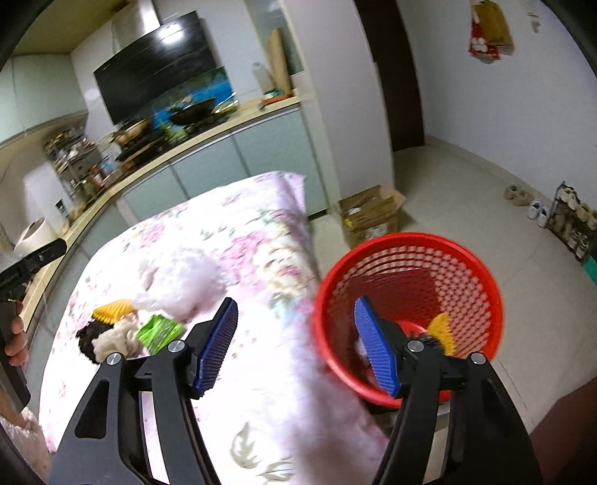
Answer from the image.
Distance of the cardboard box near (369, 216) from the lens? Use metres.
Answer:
1.013
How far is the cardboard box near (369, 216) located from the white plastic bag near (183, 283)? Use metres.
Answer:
0.930
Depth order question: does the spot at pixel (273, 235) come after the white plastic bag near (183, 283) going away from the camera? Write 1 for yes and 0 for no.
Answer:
1
